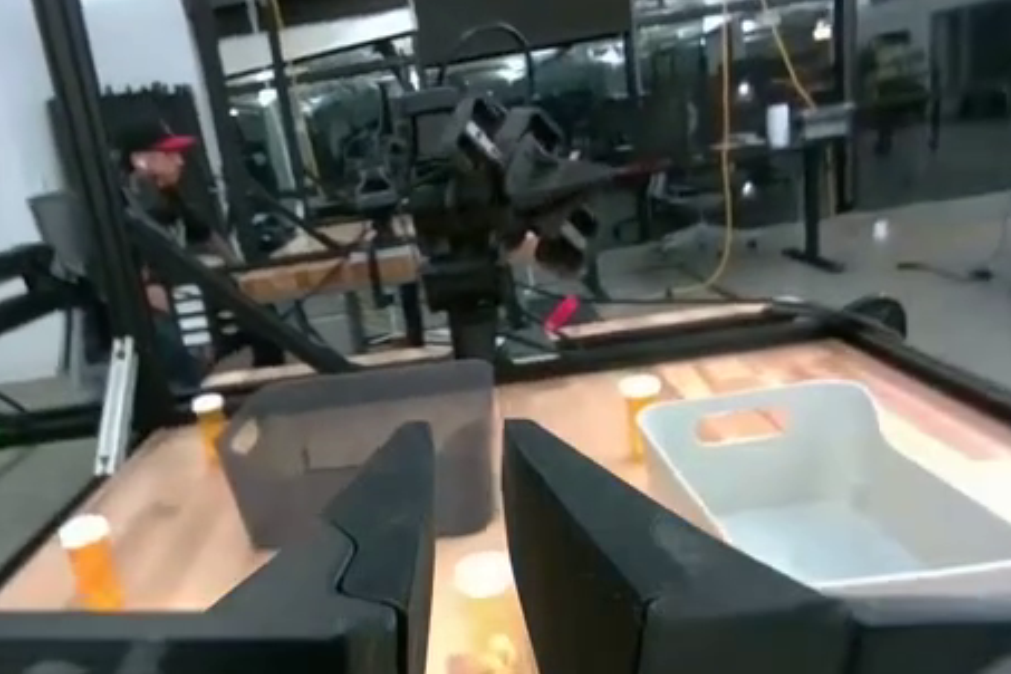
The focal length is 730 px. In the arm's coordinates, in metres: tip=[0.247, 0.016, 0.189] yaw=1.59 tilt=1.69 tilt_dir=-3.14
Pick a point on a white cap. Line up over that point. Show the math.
White cap: at (85, 530)
Spot straight below the gripper: below the image
Gap right in the image ~ -0.231 m
Gap up in the image ~ 0.302 m
Image right, in the arm's axes = (cos(yaw), sin(yaw)) = (cos(1.59), sin(1.59)) = (-0.019, 1.000)
Image up, in the arm's axes = (-sin(yaw), cos(yaw)) = (-1.000, -0.019)
Move = gap right * image right + gap up * image up = -0.231 * (-0.019, 1.000) + 0.302 * (-1.000, -0.019) = (-0.298, -0.237) m
Target = tip + move = (0.247, 0.016) + (-0.298, -0.237) = (-0.051, -0.221) m
Length of the move = sqrt((-0.298)**2 + (-0.237)**2) = 0.381 m
Lined up to begin with (within 0.02 m)? 0.381 >= 0.02, so no
